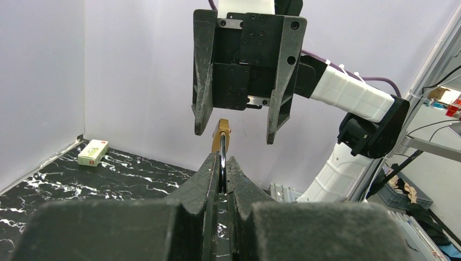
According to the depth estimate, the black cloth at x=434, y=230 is 196.6 cm from the camera.
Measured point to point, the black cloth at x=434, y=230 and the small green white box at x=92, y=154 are 261.7 cm apart.
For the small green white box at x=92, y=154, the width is 6.6 cm.
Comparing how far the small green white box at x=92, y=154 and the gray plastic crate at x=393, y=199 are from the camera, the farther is the gray plastic crate.
